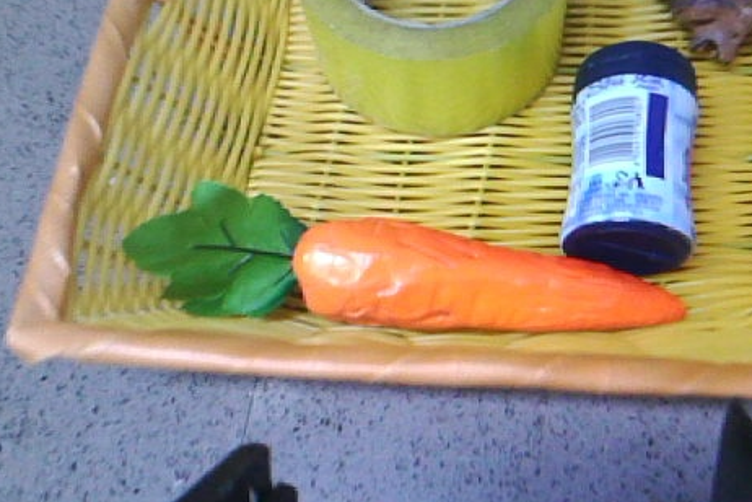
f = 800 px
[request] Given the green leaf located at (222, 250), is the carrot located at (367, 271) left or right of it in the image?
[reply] right
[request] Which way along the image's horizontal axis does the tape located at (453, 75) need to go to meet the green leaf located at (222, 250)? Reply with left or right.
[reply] left
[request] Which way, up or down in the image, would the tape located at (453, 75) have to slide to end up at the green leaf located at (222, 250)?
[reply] down
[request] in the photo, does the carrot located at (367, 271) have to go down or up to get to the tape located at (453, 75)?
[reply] up
